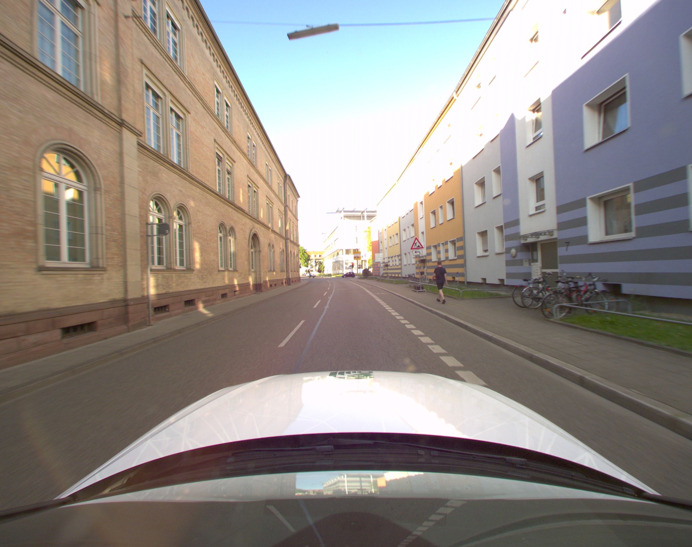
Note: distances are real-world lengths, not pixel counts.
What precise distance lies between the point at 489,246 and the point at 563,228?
15.8 ft

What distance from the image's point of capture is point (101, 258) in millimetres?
7008

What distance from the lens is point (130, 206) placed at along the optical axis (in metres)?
7.88

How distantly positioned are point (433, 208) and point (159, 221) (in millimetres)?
18523

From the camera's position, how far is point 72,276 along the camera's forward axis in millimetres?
6218

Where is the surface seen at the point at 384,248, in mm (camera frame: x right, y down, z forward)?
(5967, -3905, 41750)

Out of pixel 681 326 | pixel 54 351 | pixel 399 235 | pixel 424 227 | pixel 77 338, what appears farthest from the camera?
pixel 399 235

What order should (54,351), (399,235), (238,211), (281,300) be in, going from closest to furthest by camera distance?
(54,351) → (281,300) → (238,211) → (399,235)

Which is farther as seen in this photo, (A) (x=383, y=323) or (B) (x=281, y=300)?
(B) (x=281, y=300)

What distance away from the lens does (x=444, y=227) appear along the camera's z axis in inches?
772

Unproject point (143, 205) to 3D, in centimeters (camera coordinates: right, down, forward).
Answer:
(-678, -227, 903)

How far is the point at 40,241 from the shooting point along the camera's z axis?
5538mm

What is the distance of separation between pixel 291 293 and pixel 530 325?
17.1 metres

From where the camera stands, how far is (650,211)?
20.7 ft

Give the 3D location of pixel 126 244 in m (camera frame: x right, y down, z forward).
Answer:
(-6.29, -0.82, 7.73)

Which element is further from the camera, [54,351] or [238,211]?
[238,211]

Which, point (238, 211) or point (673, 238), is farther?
point (238, 211)

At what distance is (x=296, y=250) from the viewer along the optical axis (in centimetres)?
4144

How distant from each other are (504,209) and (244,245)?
52.0 feet

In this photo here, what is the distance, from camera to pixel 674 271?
588 centimetres

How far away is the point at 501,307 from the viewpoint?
8.87 meters

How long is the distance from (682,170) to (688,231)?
1311 millimetres

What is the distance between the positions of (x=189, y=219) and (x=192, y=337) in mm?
6797
